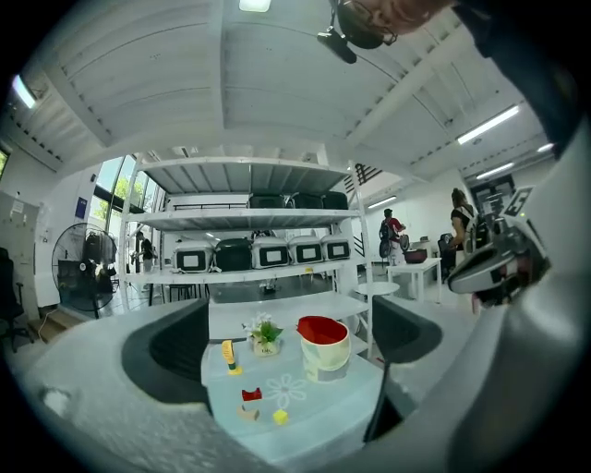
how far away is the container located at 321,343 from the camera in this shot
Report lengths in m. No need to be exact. 0.4
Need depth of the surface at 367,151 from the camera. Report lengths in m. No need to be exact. 2.3
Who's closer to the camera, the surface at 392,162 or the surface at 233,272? surface at 233,272
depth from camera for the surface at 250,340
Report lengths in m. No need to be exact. 0.5
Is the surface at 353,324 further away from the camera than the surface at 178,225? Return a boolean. True
